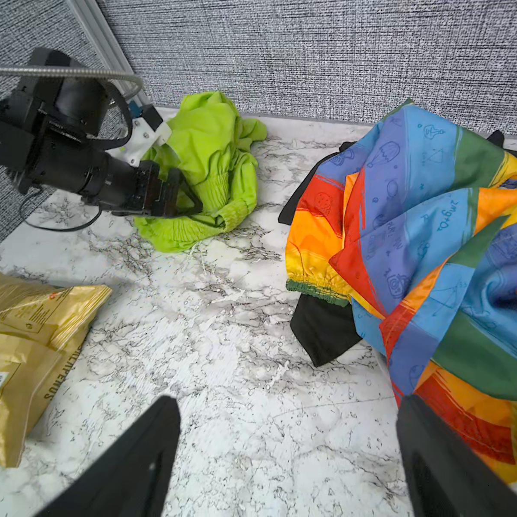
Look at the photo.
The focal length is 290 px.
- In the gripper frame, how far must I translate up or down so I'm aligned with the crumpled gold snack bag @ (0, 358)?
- 6.3 inches down
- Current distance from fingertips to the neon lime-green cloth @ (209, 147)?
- Approx. 16.4 inches
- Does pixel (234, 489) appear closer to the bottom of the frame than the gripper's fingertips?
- Yes
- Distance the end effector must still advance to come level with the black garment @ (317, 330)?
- Approx. 8.0 inches
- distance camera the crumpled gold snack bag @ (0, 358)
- Approx. 12.7 inches
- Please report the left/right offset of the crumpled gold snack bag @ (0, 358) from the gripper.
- 12.5 inches to the left
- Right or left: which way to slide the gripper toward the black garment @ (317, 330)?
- Right
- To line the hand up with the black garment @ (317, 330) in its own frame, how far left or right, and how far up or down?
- 1.4 inches to the right / 5.8 inches down
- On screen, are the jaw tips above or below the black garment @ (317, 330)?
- Below
